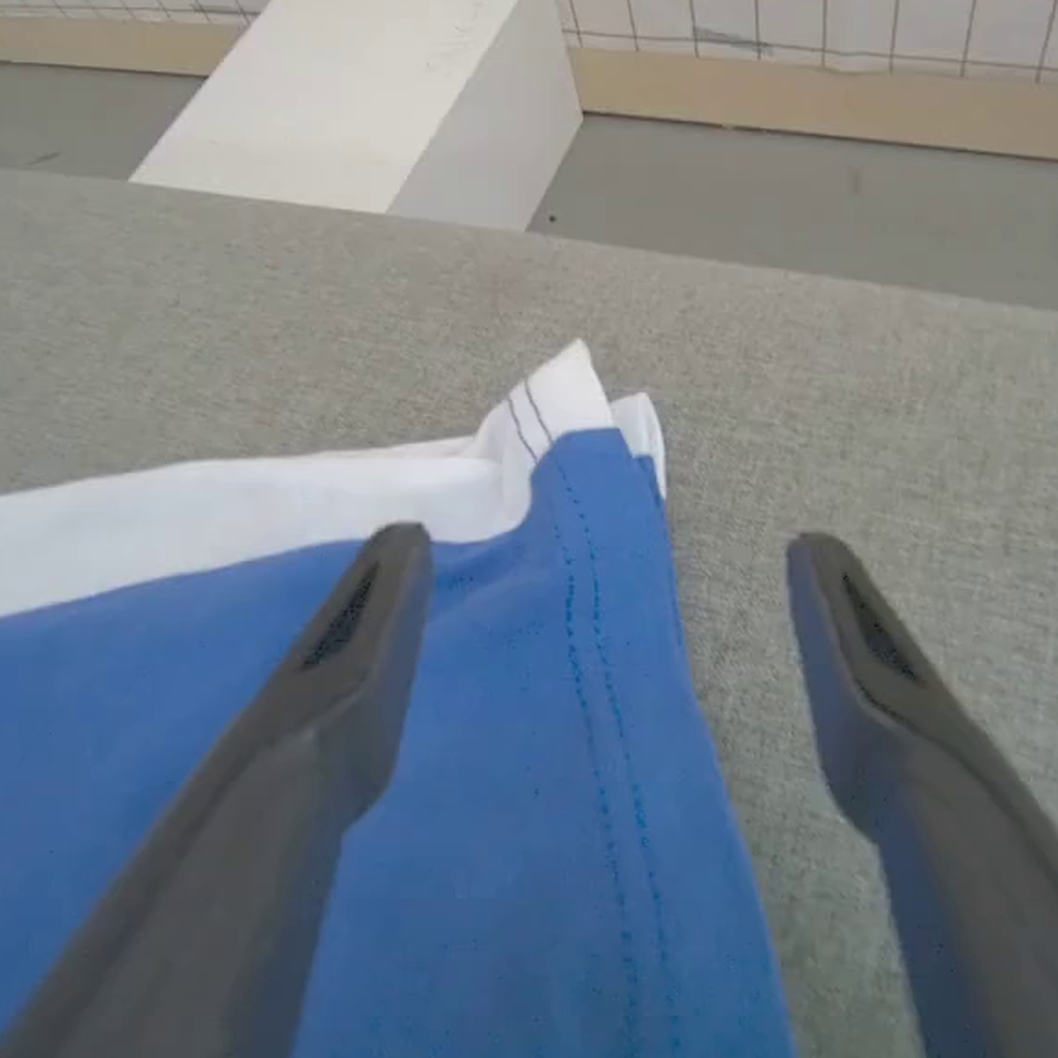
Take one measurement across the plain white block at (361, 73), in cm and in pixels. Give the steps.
Physical size ≈ 28.0 cm
Endpoints: (227, 57), (578, 100)
Size in pixels = √((578 − 227)² + (100 − 57)²) = 354 px
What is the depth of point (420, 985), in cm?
13.2
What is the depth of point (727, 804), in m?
0.14
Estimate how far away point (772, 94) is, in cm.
70.9
